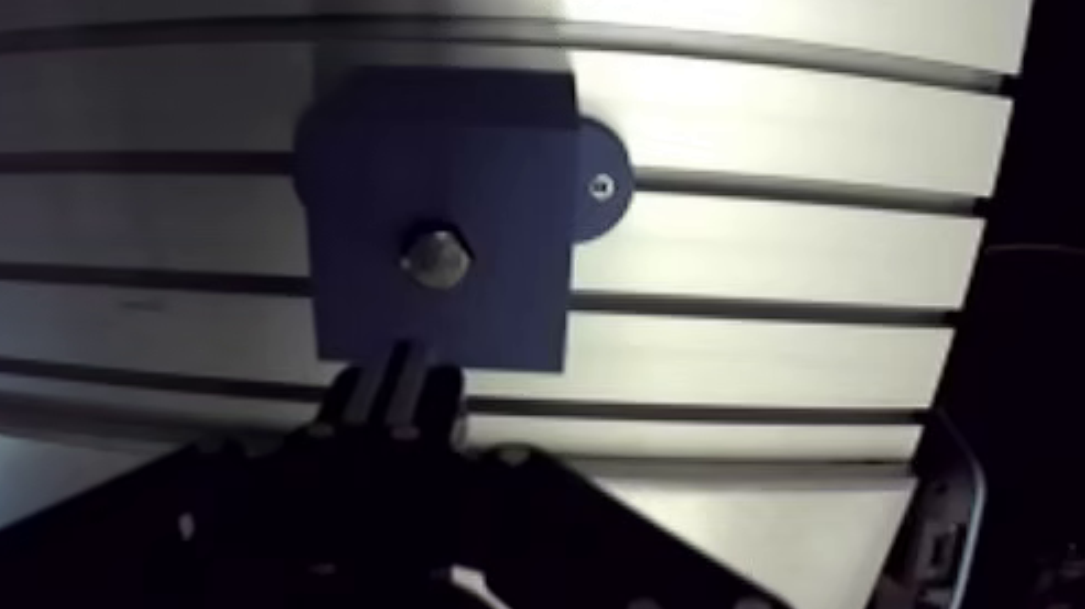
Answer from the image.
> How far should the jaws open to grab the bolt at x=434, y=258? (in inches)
0.7 inches
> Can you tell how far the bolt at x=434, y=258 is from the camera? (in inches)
9.0 inches
